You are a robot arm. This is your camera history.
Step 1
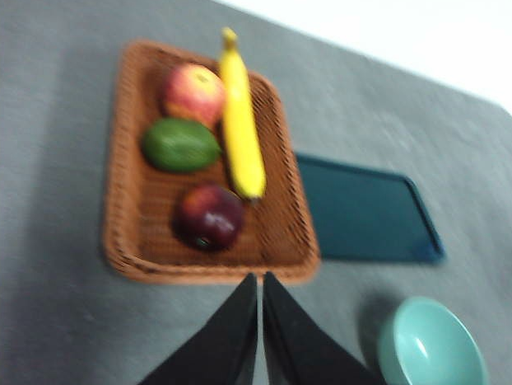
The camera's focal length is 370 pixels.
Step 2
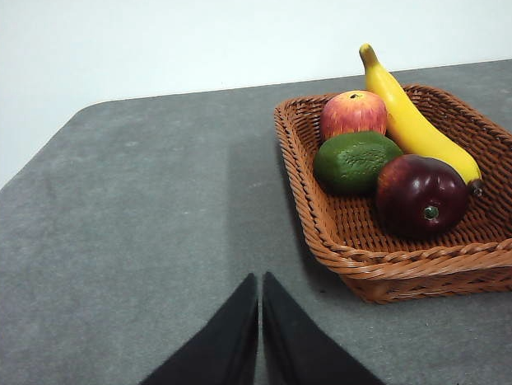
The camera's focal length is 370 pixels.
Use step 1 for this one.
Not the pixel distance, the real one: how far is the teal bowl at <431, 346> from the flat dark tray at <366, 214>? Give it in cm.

18.2 cm

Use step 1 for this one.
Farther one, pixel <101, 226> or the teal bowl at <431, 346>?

The teal bowl at <431, 346>

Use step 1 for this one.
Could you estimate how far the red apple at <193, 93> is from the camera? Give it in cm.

39.8 cm

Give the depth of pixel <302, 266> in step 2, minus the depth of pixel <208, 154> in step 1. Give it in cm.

-10.1 cm

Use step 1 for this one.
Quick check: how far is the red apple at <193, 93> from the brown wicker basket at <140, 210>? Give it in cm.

13.6 cm

